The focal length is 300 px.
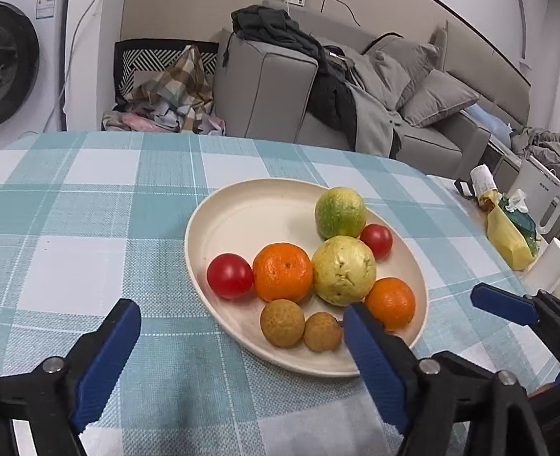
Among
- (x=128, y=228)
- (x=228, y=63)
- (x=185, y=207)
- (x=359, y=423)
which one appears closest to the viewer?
(x=359, y=423)

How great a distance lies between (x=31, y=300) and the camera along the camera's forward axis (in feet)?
0.47

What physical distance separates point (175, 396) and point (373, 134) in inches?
41.03

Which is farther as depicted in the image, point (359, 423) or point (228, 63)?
point (228, 63)

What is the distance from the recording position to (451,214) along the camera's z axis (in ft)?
1.40

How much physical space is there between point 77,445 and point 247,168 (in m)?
0.33

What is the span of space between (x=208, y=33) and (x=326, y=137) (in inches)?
34.25

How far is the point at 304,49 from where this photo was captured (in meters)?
0.84

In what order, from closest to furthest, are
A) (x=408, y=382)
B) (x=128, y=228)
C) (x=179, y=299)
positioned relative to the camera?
1. (x=408, y=382)
2. (x=179, y=299)
3. (x=128, y=228)

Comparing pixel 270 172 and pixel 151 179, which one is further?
pixel 270 172

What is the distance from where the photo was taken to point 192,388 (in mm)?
147

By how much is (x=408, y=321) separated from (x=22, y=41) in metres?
1.15

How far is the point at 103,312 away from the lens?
162 millimetres

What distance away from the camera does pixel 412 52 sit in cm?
113.8

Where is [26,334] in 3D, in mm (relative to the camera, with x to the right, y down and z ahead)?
(-152, 68, 127)

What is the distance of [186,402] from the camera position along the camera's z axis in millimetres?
139

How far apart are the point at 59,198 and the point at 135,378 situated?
185 millimetres

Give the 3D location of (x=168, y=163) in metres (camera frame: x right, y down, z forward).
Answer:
(-0.123, -0.072, 0.313)

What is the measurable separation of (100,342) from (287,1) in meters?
1.63

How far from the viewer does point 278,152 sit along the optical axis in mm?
405

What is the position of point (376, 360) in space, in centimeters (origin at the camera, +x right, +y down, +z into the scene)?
(3.1, 4.1, 8.5)

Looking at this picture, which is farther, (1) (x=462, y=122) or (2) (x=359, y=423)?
(1) (x=462, y=122)

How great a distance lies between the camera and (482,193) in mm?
683
